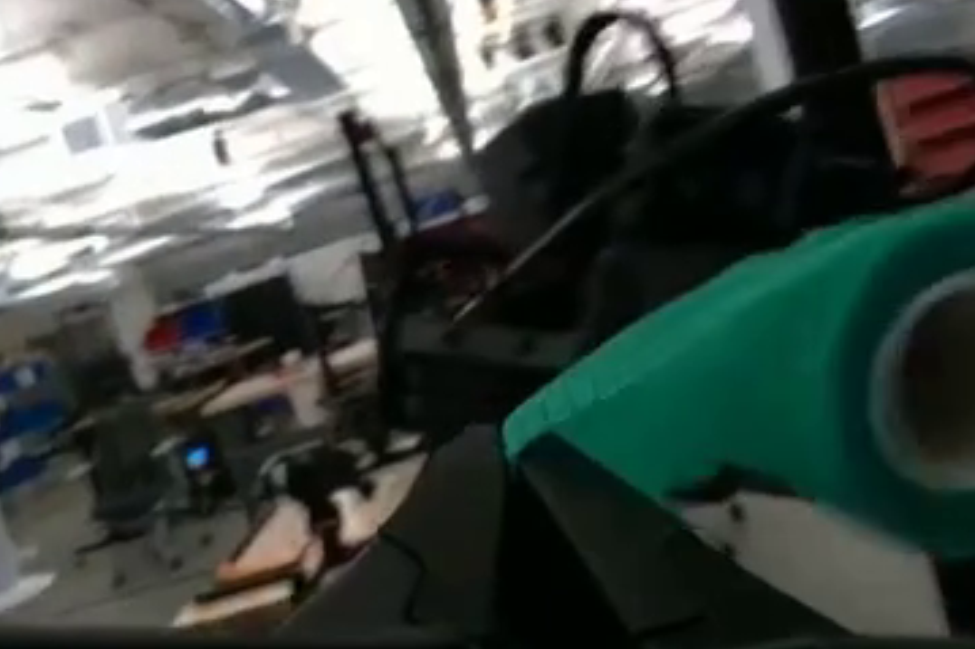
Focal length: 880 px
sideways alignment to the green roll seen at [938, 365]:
right 5.3 cm
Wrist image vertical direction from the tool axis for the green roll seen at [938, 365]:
up
